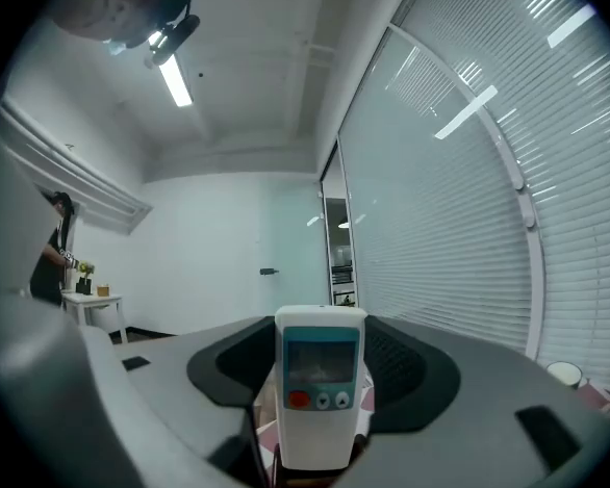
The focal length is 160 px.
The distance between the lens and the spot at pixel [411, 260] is 62 cm.
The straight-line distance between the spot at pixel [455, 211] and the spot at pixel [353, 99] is 129 cm.
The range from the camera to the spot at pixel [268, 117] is 226 cm.
